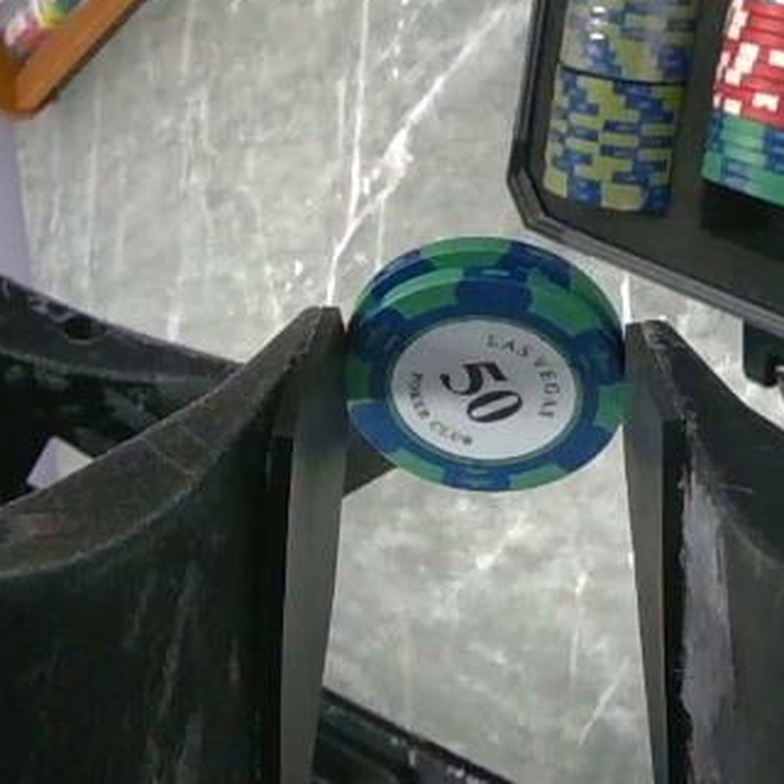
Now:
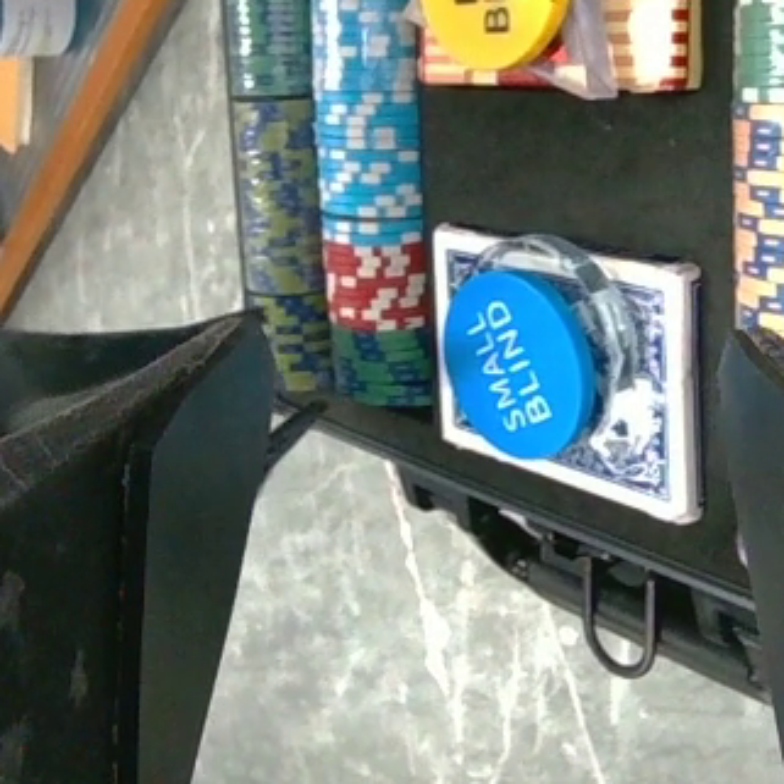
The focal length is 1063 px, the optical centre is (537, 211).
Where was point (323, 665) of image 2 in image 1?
[463, 534]
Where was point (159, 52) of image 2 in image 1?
out of view
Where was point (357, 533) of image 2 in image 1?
hidden
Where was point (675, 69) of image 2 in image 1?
out of view
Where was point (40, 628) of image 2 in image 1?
on the gripper
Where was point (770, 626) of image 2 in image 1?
on the gripper
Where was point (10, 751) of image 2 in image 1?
on the gripper
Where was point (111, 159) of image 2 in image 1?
out of view
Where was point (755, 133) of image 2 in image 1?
out of view
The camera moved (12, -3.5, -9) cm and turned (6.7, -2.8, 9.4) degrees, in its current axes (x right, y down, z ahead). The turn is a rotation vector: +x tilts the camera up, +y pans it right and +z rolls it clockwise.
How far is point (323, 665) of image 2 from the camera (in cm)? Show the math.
In image 1: (463, 534)
Lens distortion: small
Without the rotation = (463, 534) rotated by (-6.7, 2.8, -9.4) degrees = (579, 678)
Shift in x = 579 - 323 = 256 px
Pixels from centre = 579 - 537 = 42 px
Depth = (focal length * move right - pixels from centre * move ahead) / shift = (1063 * 12 - 42 * (-9)) / 256 = (12756 - (-378)) / 256 = 13134 / 256 = 51.3 cm
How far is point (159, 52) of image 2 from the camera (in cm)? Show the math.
In image 1: out of view, so can't triangulate
Depth: about 52.9 cm
